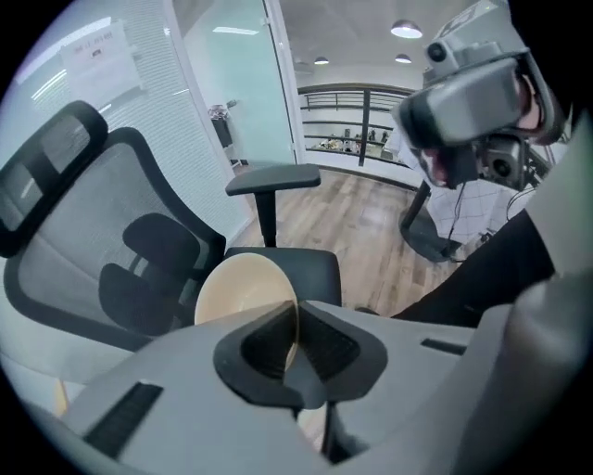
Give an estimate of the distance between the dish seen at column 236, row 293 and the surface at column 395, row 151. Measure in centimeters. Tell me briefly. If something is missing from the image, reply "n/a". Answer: About 96.0 centimetres, straight-line.
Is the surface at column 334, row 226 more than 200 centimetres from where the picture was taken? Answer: No
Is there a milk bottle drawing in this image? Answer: No
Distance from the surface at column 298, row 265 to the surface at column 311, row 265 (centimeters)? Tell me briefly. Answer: Somewhere around 4.5 centimetres.
